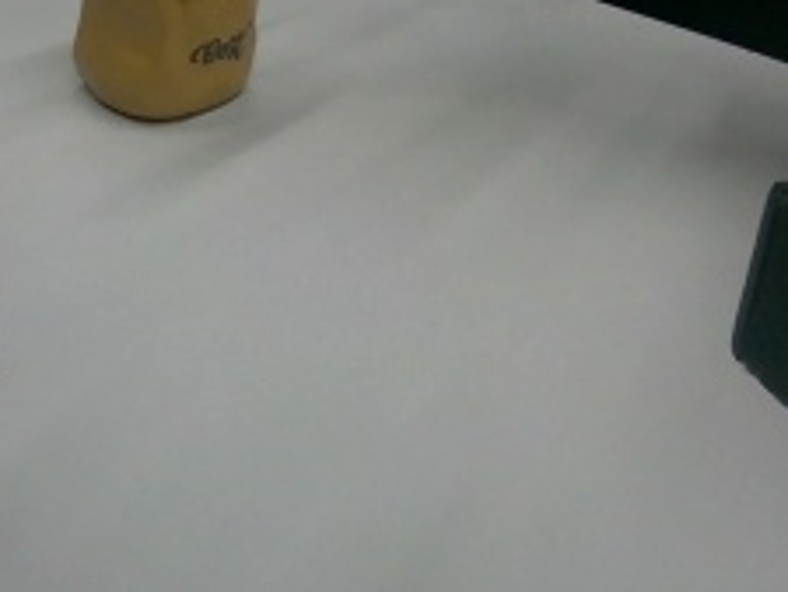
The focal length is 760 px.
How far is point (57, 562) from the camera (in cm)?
17.9
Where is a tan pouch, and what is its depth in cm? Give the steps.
Position in the image: (166, 26)
Edge pixels: (83, 4), (253, 28)
Span in the image = √((253 − 83)² + (28 − 4)²) = 172 px
Actual span ≈ 7.4 cm
Depth = focal length × actual span / span in the image = 760 × 7.4 / 172 = 32.7 cm
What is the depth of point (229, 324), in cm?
25.2
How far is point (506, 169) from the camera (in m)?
0.364
